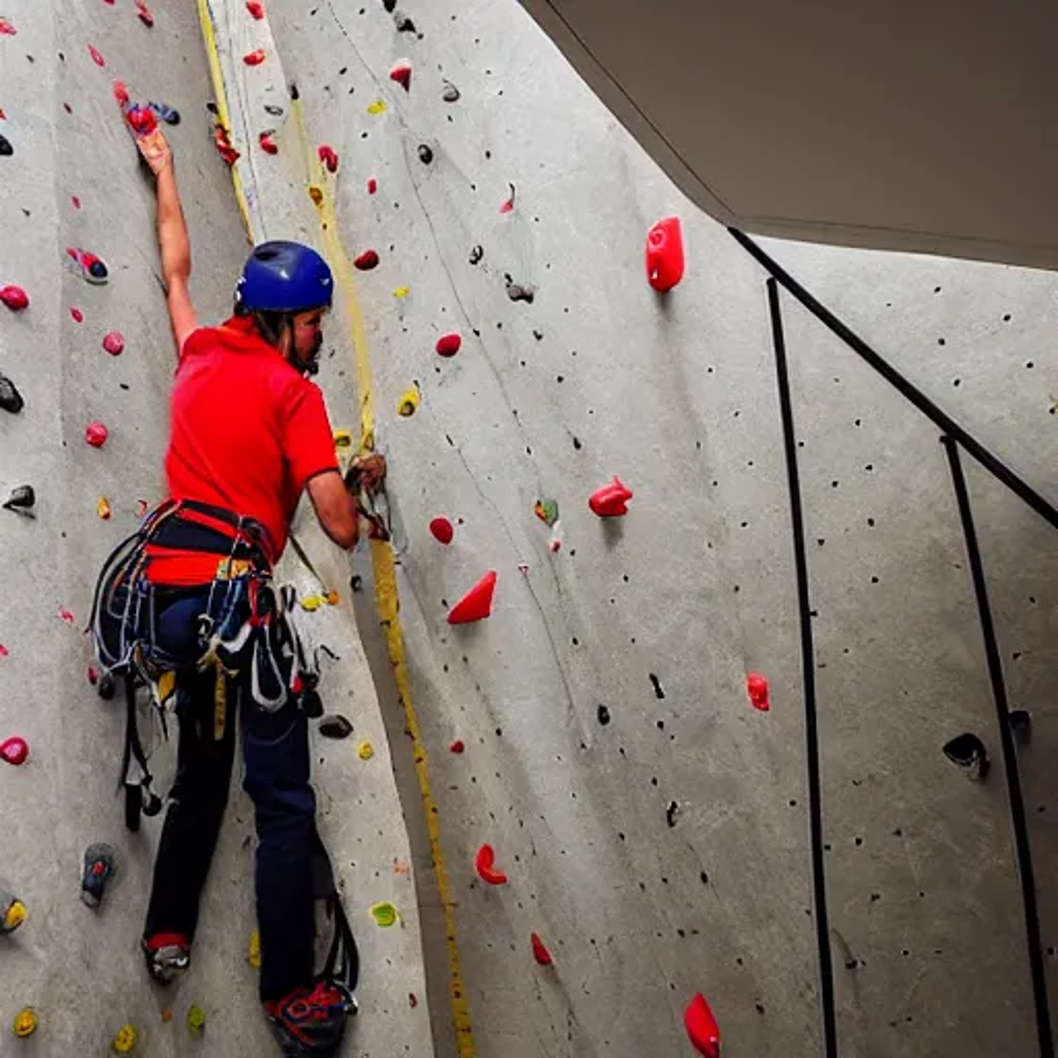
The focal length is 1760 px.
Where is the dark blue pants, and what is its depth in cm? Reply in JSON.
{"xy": [207, 813], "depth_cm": 424.9}
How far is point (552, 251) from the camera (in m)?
4.28
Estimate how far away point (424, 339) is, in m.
4.63
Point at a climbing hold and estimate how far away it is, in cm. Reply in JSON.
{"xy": [666, 255], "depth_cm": 397.1}
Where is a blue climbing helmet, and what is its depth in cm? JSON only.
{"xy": [284, 279], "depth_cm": 416.5}
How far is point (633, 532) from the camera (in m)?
4.09
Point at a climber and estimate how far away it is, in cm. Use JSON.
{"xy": [236, 602], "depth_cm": 403.4}
